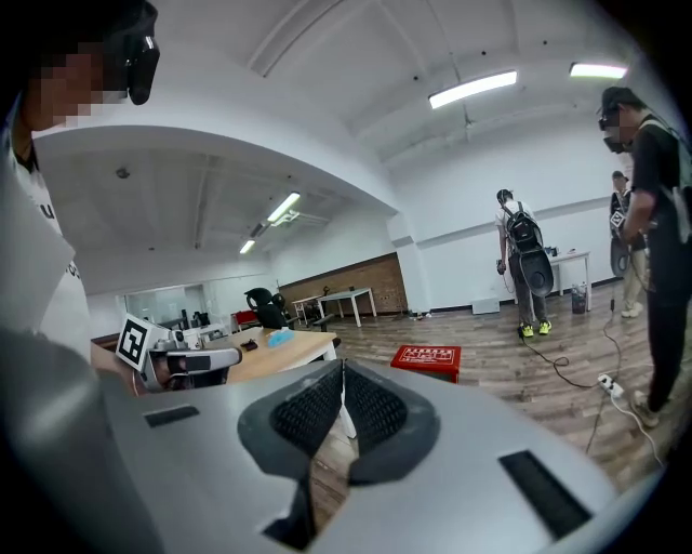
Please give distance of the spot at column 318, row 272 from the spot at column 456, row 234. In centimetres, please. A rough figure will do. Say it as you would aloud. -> Three hundred seventy-six centimetres.
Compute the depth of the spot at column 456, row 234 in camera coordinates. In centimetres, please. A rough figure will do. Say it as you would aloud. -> Two hundred sixty-four centimetres.
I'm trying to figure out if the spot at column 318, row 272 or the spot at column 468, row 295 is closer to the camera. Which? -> The spot at column 468, row 295.
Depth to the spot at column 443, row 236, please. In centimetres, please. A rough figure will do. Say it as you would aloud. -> Two hundred eighty centimetres.
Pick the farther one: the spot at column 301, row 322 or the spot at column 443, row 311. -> The spot at column 301, row 322.
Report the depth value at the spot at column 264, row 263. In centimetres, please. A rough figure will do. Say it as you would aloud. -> Six hundred thirty-one centimetres.
